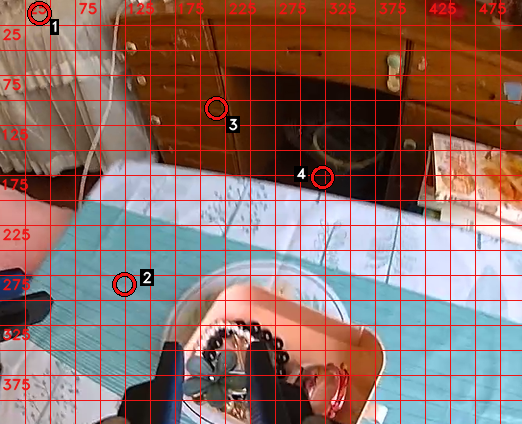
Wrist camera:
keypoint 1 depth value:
100.0 cm.
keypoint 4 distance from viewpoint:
130.1 cm.
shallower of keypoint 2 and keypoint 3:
Keypoint 2.
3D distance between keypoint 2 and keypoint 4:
95.6 cm.
